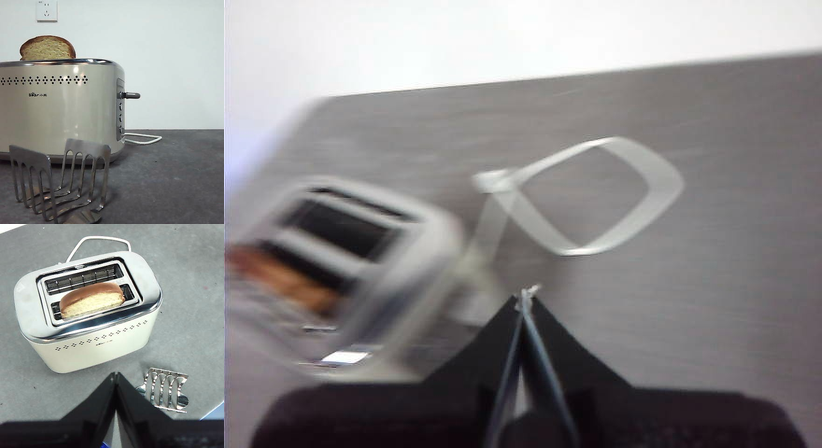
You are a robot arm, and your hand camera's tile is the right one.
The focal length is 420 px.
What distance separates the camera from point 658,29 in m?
0.643

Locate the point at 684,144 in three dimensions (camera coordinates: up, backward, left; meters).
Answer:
(0.105, -0.562, -0.204)

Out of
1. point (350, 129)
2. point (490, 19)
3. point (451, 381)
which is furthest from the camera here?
point (350, 129)

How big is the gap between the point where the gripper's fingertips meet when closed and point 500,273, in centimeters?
40.3

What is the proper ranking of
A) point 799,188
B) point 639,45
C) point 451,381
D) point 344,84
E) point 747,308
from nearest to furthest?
point 451,381 < point 747,308 < point 799,188 < point 639,45 < point 344,84

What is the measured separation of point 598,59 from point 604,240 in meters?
0.365

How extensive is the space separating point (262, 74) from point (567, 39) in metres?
0.783

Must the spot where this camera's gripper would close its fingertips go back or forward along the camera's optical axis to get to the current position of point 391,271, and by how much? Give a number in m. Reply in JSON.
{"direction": "forward", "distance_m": 0.208}

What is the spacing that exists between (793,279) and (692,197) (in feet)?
0.467

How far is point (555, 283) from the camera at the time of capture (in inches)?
19.56

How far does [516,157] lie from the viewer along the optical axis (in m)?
0.662

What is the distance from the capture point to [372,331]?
1.017 feet

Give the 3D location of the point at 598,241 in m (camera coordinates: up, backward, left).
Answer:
(-0.024, -0.511, -0.082)

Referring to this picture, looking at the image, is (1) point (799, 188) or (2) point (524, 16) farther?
(2) point (524, 16)

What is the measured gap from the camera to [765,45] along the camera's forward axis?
61.0 centimetres

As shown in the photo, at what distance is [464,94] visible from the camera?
0.833 m

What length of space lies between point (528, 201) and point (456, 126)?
10.54 inches

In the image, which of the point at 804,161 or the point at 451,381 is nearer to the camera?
the point at 451,381

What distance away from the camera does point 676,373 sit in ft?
1.289

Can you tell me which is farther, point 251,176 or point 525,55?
point 251,176

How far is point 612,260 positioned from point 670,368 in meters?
0.137

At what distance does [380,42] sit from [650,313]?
746mm

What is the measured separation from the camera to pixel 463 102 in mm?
815

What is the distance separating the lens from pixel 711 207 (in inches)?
19.23

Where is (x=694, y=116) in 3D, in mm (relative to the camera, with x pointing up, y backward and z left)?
(146, -585, -227)

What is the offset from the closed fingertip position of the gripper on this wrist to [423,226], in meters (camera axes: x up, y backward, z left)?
(0.023, -0.231, 0.093)

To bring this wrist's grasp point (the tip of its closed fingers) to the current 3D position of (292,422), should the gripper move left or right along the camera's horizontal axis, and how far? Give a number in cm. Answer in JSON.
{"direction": "left", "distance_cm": 2.9}
